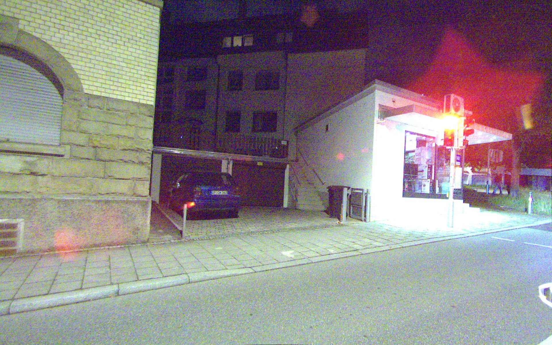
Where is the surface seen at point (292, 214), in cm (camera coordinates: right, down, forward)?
(50, 131, 976)

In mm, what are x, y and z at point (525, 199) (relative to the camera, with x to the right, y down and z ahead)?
(11894, 1165, 13625)

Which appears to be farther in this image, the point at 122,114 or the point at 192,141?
the point at 192,141

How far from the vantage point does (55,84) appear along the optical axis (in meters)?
5.05

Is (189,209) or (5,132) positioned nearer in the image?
(5,132)

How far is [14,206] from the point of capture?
4582mm

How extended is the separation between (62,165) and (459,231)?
9.15 meters

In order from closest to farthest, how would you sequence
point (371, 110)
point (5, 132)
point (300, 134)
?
point (5, 132), point (371, 110), point (300, 134)

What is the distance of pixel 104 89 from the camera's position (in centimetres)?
524

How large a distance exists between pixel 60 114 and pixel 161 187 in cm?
721

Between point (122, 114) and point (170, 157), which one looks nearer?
point (122, 114)

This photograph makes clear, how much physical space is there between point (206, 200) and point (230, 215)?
1.07 meters

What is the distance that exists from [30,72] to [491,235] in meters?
10.7

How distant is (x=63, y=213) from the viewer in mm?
4906

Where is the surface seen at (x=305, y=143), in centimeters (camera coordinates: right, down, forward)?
(144, -158, 1510)

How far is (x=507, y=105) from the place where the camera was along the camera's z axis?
1459 centimetres

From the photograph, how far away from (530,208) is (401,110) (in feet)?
30.9

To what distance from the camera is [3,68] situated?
4.70 metres

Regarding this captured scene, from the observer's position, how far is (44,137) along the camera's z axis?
4.97 meters

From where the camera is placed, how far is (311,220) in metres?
8.38

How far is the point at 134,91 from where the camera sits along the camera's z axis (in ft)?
18.2

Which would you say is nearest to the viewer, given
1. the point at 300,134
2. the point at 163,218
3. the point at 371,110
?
the point at 163,218

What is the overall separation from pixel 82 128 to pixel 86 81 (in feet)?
2.65
